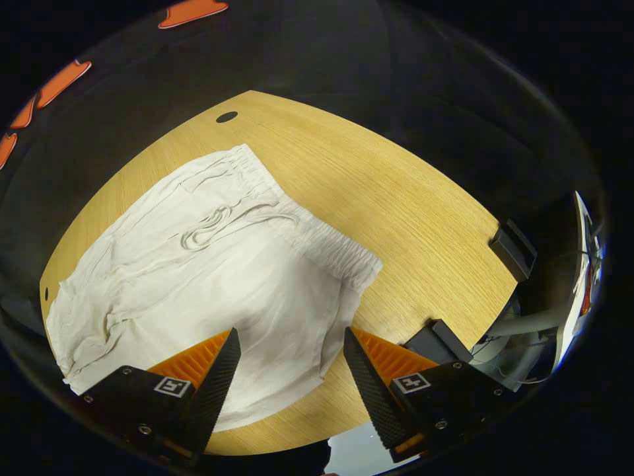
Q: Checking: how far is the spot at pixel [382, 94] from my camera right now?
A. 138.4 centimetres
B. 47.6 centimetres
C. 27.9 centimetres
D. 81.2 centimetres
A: B
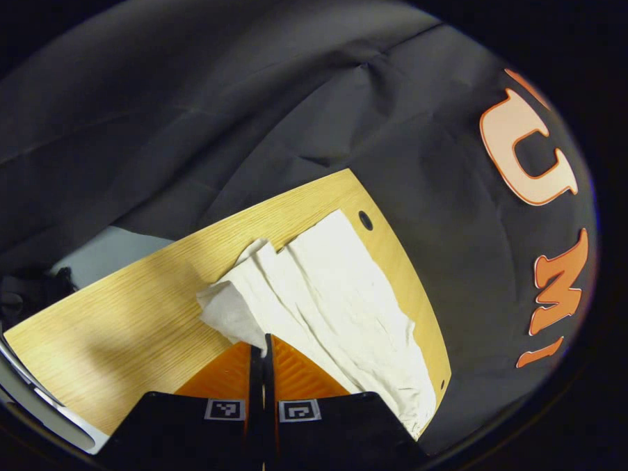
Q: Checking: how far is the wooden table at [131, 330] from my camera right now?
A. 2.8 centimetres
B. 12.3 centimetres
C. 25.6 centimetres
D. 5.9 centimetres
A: B
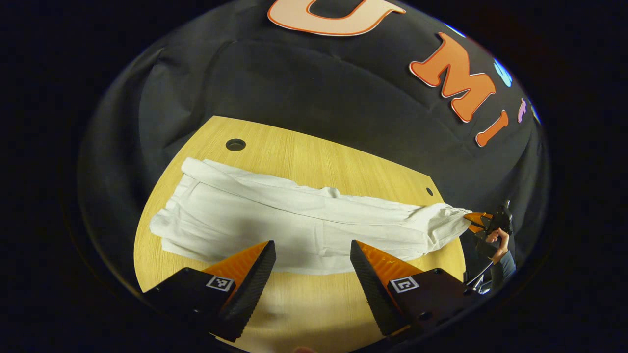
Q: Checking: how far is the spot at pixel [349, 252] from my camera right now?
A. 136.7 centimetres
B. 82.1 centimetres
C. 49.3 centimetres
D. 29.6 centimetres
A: D
